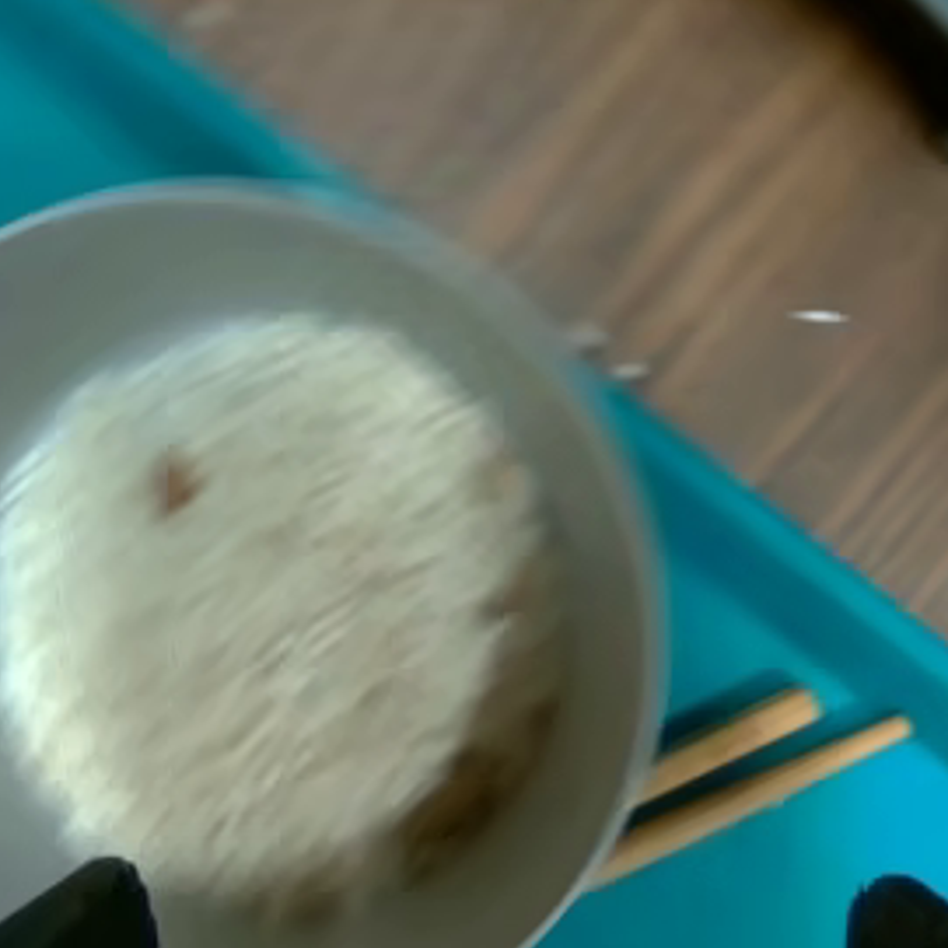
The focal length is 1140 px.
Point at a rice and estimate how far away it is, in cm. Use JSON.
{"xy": [274, 599], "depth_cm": 18.4}
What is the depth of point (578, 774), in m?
0.17
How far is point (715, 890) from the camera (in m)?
0.20
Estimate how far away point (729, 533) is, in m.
0.19
